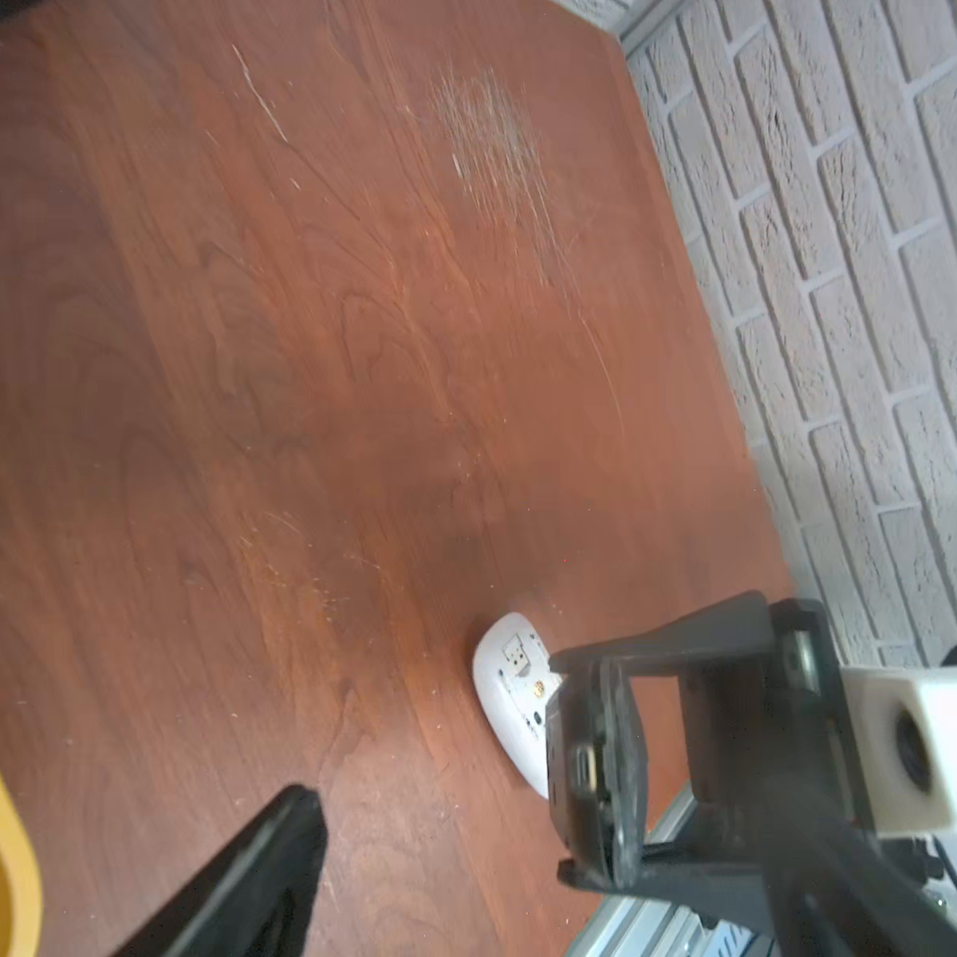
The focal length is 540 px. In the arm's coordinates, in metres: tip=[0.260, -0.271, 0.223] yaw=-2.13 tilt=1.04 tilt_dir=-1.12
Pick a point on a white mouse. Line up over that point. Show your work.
White mouse: pixel (513, 703)
Going straight down, the gripper lands at: (231, 739)
Error right in the picture ≈ 0.143 m
Error up in the picture ≈ 0.013 m
Picture right, in the arm's axes = (cos(yaw), sin(yaw)) = (cos(-2.13), sin(-2.13)) = (-0.531, -0.848)
Picture up, in the arm's axes = (-sin(yaw), cos(yaw)) = (0.848, -0.531)
Move = error right × picture right + error up × picture up = 0.143 × (-0.531, -0.848) + 0.013 × (0.848, -0.531) = (-0.065, -0.128) m
Target = tip + move = (0.260, -0.271) + (-0.065, -0.128) = (0.195, -0.399) m
Distance to move = √((-0.065)² + (-0.128)²) = 0.144 m
Lined up before the move (within 0.02 m)? 0.144 ≥ 0.02, so no
